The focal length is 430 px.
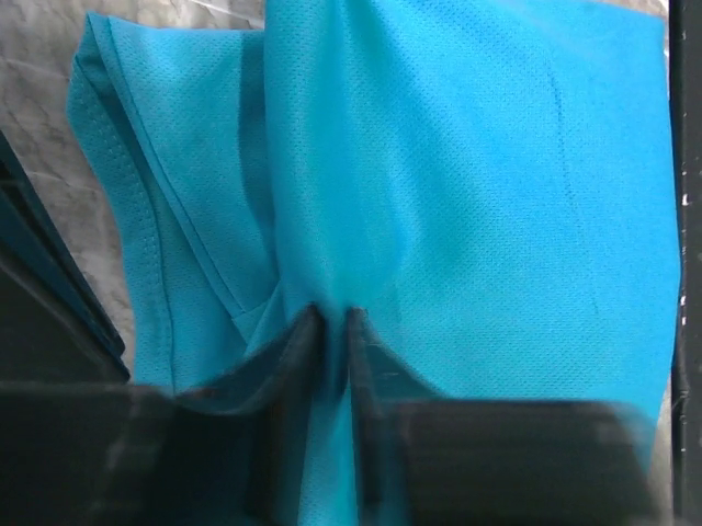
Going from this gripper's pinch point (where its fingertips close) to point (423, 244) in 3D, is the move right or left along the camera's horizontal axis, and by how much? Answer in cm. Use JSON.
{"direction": "right", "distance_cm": 3.2}

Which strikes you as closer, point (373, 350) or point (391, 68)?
point (373, 350)

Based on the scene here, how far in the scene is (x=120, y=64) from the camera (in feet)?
0.446

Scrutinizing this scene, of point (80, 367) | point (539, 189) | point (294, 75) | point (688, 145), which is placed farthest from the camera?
point (688, 145)

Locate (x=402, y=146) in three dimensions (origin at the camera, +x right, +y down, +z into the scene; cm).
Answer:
(1.8, -4.0, 14.5)

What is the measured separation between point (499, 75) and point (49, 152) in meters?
0.158

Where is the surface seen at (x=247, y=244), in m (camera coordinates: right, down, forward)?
(-0.036, -0.007, 0.152)

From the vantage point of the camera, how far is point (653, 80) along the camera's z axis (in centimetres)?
16.7

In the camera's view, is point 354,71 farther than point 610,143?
No

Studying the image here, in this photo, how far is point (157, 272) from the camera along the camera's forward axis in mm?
151

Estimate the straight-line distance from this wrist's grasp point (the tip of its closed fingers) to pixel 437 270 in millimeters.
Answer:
40

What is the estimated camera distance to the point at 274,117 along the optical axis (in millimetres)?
133

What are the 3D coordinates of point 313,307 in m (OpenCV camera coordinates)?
(-0.012, 0.013, 0.138)

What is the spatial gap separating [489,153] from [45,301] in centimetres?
13.6

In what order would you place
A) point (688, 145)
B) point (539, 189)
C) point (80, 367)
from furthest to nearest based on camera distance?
point (688, 145)
point (539, 189)
point (80, 367)

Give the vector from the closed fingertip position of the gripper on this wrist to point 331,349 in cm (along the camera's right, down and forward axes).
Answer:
(0.0, 0.9, -0.9)

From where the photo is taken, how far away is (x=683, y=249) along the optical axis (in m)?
0.220

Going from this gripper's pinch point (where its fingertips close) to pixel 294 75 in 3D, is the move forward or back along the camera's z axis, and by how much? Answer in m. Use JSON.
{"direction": "back", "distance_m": 0.019}

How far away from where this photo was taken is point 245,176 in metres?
0.151

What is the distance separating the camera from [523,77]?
0.152 metres

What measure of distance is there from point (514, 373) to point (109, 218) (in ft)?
0.520

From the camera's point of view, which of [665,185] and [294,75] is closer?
[294,75]

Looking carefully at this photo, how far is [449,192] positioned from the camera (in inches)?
5.85

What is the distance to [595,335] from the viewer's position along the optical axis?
0.544 ft

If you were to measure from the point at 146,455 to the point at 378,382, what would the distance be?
0.171ft

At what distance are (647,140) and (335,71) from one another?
12.8 centimetres

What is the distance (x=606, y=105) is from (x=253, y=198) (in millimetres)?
137
